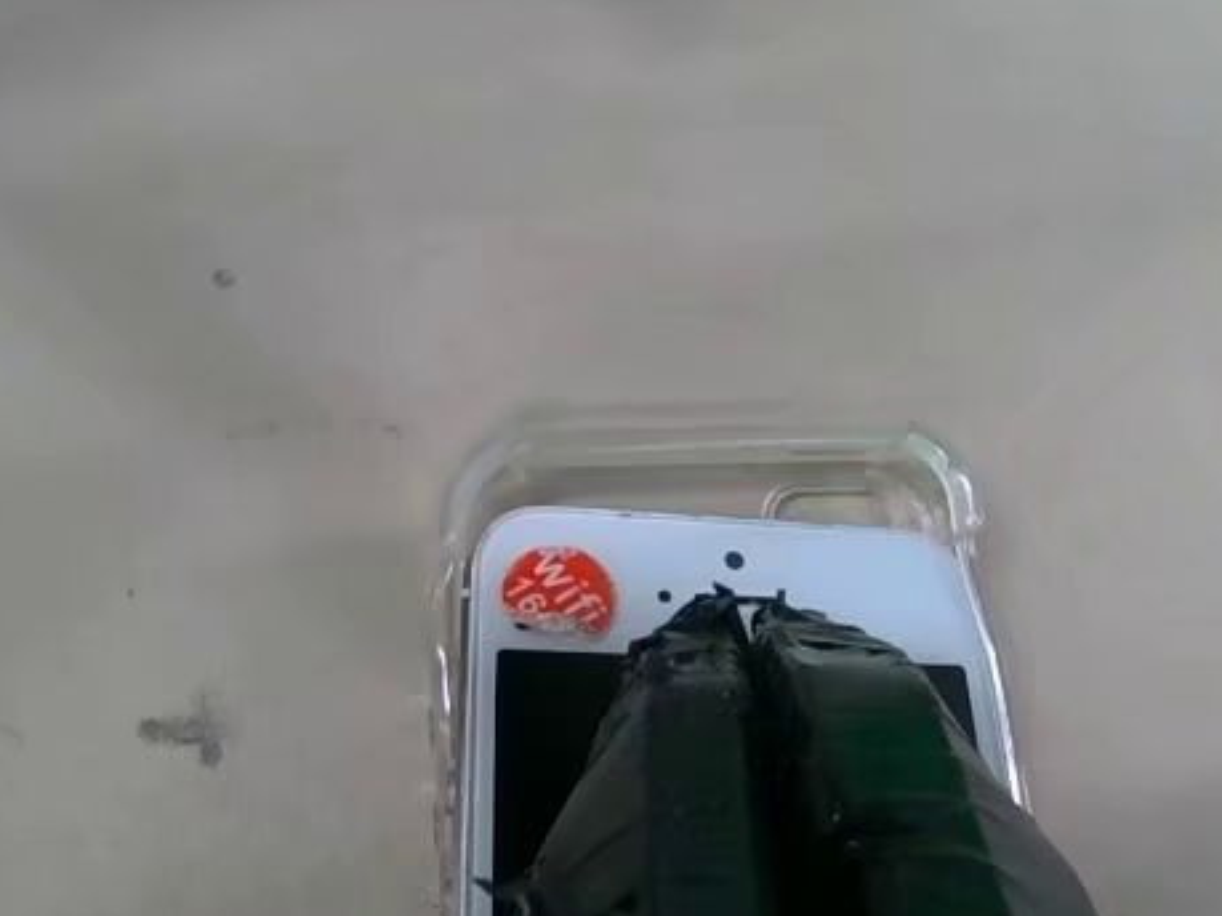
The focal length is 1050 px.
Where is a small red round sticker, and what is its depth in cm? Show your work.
Position in the image: (560, 589)
Edges: (504, 581), (615, 596)
Span in the image = sqrt((615 - 504)^2 + (596 - 581)^2) = 112 px
True span ≈ 1.1 cm
Distance from the camera = focal length * true span / span in the image = 1050 * 1.1 / 112 = 10.3 cm
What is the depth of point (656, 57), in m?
0.14
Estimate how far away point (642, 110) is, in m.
0.13
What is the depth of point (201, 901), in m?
0.10
